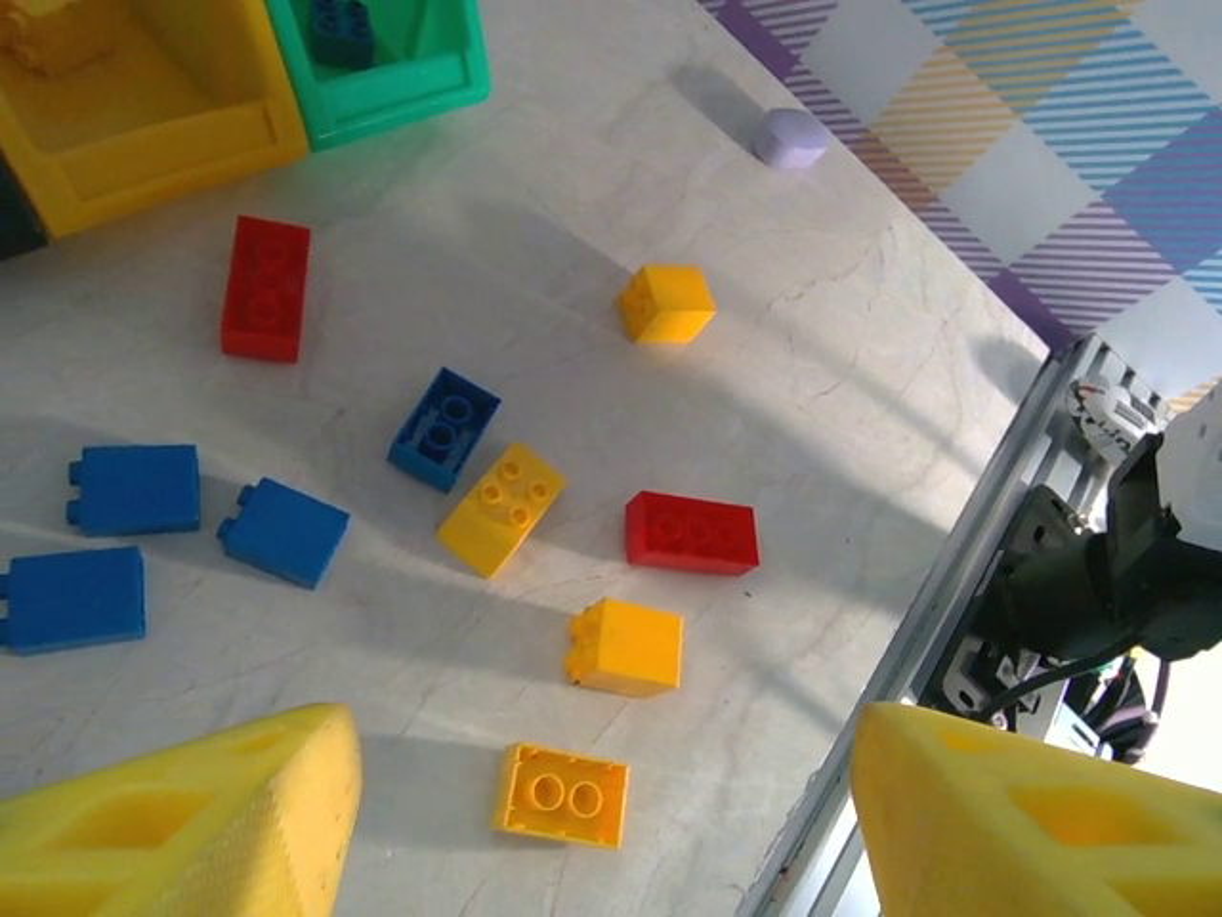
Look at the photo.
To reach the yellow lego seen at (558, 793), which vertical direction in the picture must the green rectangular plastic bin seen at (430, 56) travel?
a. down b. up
a.
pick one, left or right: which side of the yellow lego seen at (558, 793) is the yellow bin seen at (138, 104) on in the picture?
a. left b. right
a.
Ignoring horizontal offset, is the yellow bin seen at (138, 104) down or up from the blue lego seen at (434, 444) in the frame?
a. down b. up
b.
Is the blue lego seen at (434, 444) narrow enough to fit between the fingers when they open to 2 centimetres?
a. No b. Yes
a.
